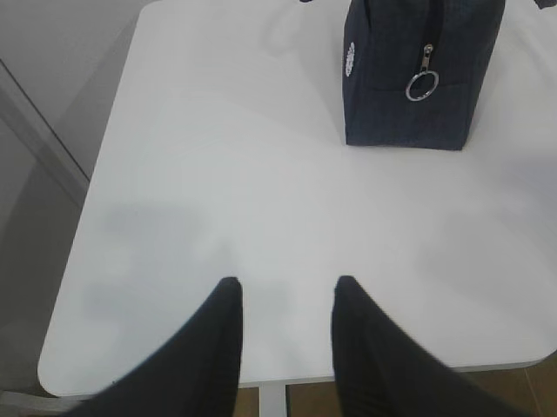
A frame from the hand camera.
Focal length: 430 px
Which gripper side, left or right, should face away from the round white logo near 351,54 for a sideways push, as the camera sees it?
[A] left
[B] right
Answer: A
Were the round white logo near 351,54 moved across to the gripper's other side, would it appear right of the gripper in the image?
[A] no
[B] yes
Answer: A
